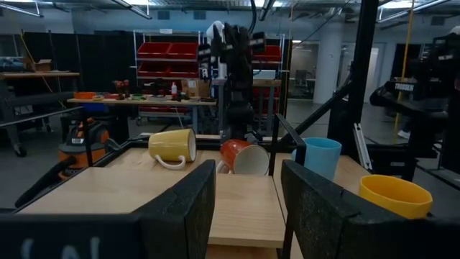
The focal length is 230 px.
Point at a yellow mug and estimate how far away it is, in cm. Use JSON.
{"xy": [171, 144], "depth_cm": 65.2}
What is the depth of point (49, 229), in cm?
3.4
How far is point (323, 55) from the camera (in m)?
4.407
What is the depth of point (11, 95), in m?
3.206
